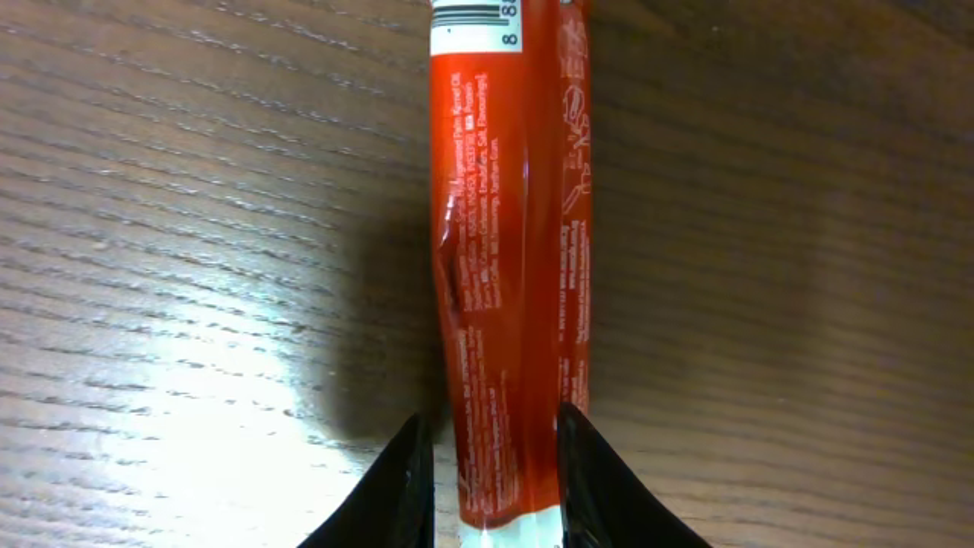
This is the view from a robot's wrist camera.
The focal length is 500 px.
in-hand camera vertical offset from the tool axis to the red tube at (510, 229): Up by 43 mm.
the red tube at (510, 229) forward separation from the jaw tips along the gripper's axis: 6 mm.
